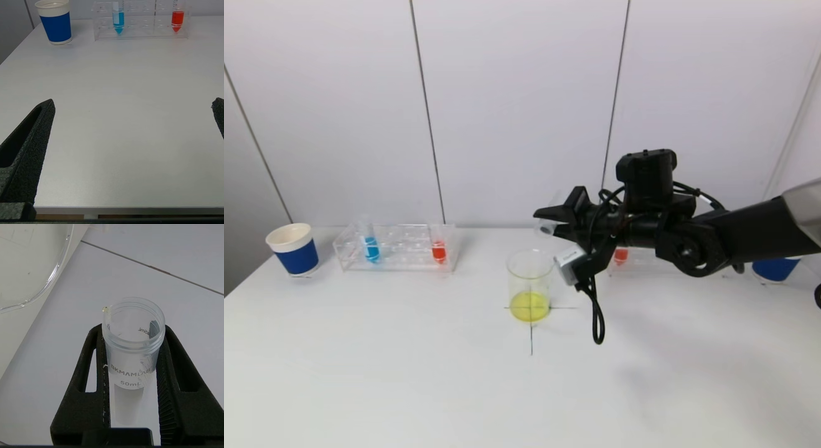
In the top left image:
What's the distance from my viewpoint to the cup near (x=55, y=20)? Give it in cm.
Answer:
Depth: 47.1 cm.
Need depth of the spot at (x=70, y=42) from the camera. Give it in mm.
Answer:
Around 530 mm.
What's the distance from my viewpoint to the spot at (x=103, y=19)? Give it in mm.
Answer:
513 mm.
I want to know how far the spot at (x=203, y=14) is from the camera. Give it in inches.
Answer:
24.8 in or so.
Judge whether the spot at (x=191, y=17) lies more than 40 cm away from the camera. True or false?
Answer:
True.
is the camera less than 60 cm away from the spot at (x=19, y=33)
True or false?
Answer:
False.
